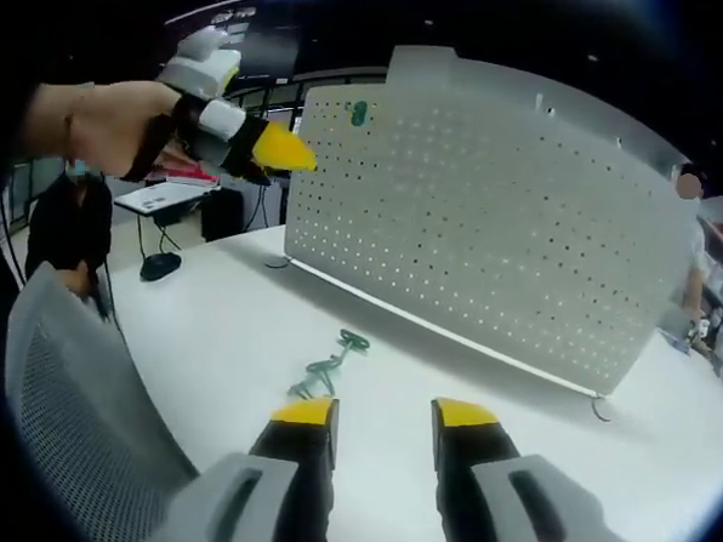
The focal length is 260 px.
Camera-to-plate seen at (488, 224) range? Tell me briefly.
Looks like 31.6 centimetres.
Camera-to-white table seen at (221, 334) range? Tell me briefly.
Looks like 31.0 centimetres.
Camera-to-green hook seen at (358, 113) range? Tell me briefly.
Looks like 37.1 centimetres.
Camera-to-point at (465, 353) range? Tell me briefly.
Looks like 35.9 centimetres.
